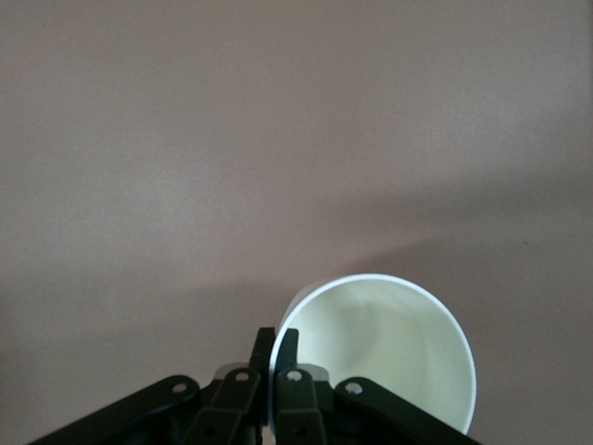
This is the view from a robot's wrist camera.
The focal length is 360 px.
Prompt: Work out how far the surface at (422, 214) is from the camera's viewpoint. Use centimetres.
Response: Roughly 28.5 centimetres.

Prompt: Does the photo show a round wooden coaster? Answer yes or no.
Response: No.

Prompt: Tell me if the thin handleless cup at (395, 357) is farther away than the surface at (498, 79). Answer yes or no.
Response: No.

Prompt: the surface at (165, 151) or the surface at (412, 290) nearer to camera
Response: The surface at (412, 290).

